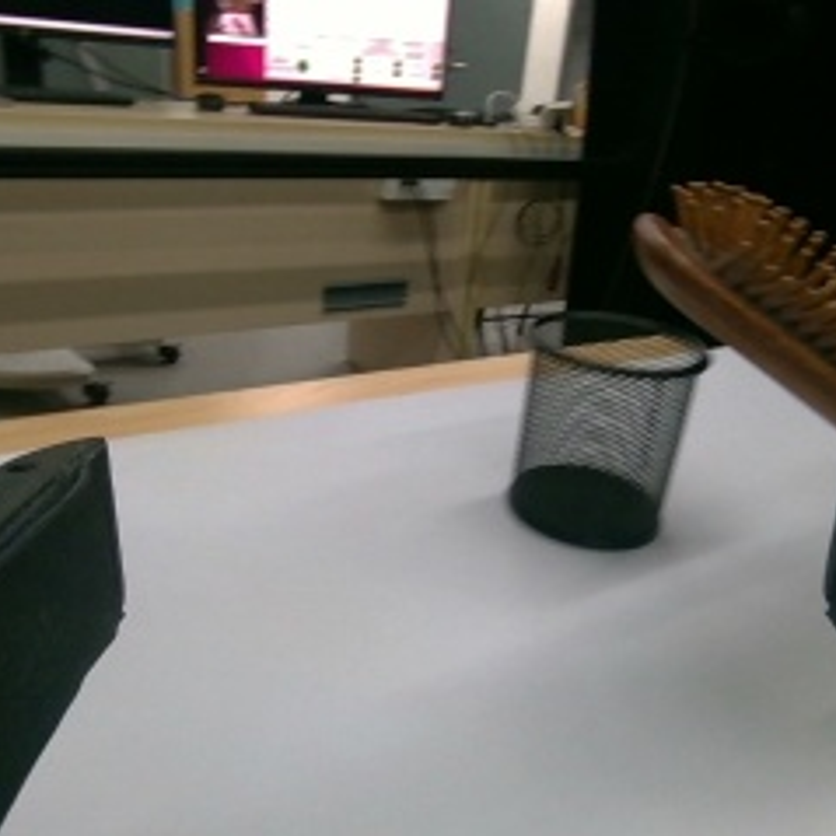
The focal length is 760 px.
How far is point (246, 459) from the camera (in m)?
0.443
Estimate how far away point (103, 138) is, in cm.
128.7
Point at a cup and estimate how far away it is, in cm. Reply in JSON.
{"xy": [592, 501], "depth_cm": 37.2}
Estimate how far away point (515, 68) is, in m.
4.822
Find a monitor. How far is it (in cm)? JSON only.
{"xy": [309, 47], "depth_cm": 174.2}
